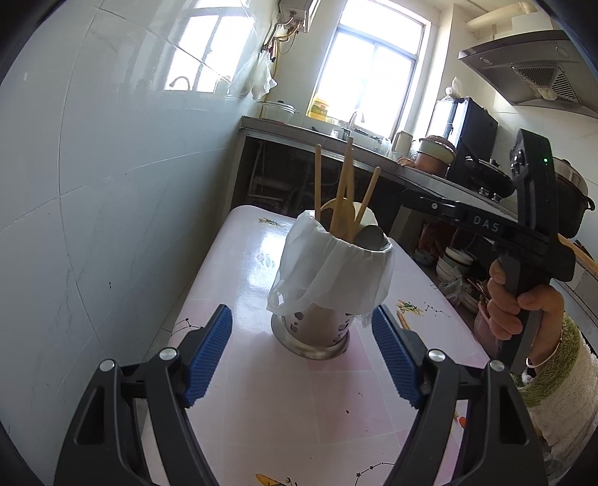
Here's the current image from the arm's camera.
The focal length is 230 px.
farther item, pixel x=145, y=311 vs pixel x=299, y=62:
Pixel x=299, y=62
farther item, pixel x=166, y=158 vs pixel x=241, y=308:
Pixel x=166, y=158
farther item, pixel x=374, y=160 vs pixel x=220, y=431:
Pixel x=374, y=160
pixel x=408, y=286 distance to camera:
537 millimetres
line length pixel x=145, y=311 to pixel x=299, y=62:
1900 millimetres
